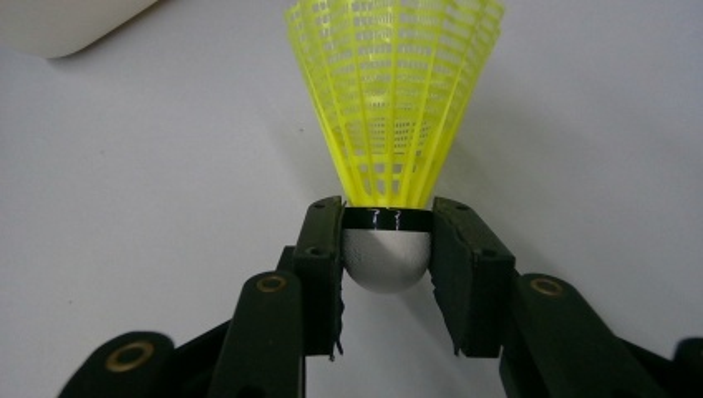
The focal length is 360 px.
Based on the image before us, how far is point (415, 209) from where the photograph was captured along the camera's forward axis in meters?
0.086

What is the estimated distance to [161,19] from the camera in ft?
0.672

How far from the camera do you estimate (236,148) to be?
16.5cm

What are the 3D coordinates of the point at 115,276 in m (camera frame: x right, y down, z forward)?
(-0.102, 0.034, 0.155)

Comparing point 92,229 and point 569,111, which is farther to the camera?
point 92,229

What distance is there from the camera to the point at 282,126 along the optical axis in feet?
0.542

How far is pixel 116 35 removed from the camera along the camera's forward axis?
207 millimetres

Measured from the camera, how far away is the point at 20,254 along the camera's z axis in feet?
0.553

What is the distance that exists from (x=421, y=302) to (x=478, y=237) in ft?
0.200

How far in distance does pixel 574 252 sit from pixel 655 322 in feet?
0.098

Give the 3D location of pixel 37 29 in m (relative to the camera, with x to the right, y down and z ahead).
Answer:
(-0.157, -0.085, 0.179)

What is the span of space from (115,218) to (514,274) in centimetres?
17.0

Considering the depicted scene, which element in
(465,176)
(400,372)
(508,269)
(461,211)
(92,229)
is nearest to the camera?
(508,269)

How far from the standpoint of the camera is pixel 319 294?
7.2cm

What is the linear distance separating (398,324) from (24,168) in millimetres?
206

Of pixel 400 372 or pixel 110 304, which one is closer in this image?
pixel 400 372

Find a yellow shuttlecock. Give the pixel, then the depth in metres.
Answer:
[393, 92], 0.078 metres

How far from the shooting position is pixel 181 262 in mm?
151
